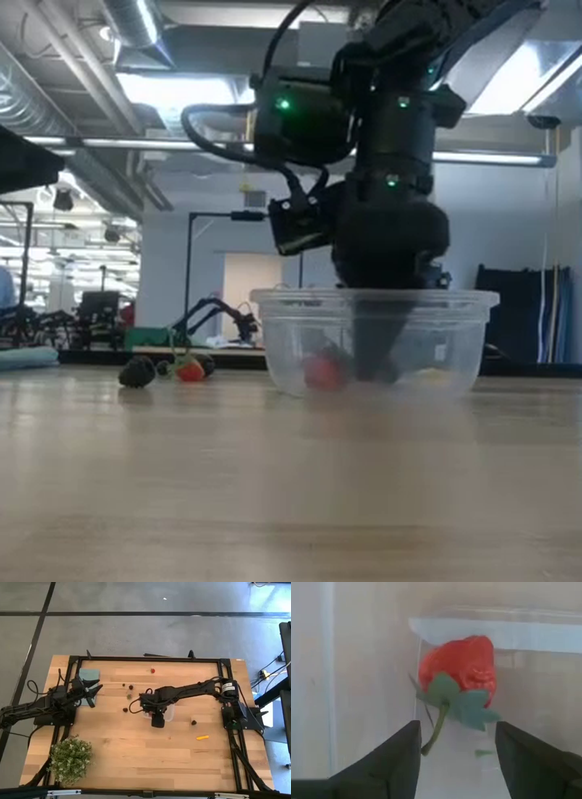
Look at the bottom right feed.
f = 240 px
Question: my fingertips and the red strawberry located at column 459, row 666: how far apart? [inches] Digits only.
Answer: 1.3

